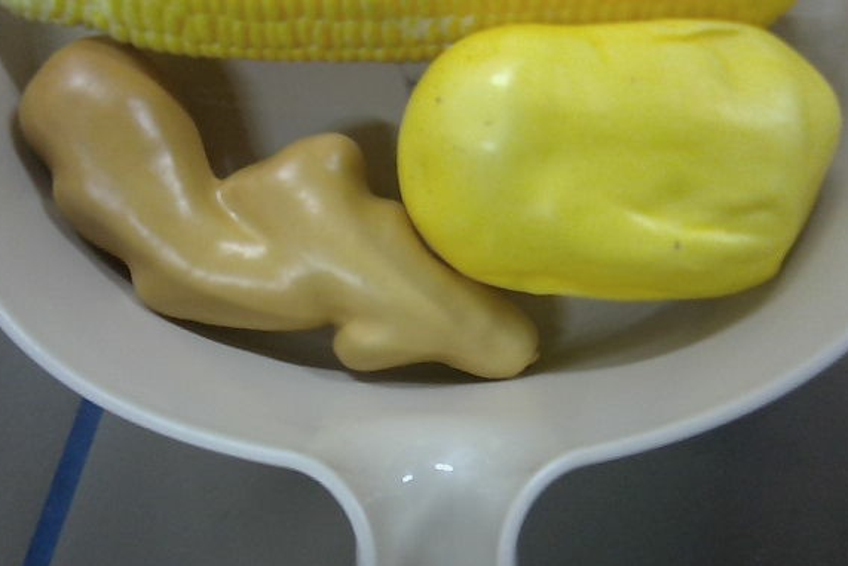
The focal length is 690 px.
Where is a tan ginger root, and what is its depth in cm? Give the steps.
Position in the image: (284, 244)
Endpoints: (24, 132), (537, 341)
Size in pixels = √((537 − 24)² + (341 − 132)²) = 554 px
Actual size ≈ 13.4 cm
Distance from the camera = focal length × actual size ÷ size in pixels = 690 × 13.4 ÷ 554 = 16.7 cm
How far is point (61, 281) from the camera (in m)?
0.160
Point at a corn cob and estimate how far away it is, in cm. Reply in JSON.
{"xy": [327, 30], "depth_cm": 15.6}
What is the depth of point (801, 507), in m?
0.341
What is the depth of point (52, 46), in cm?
17.3
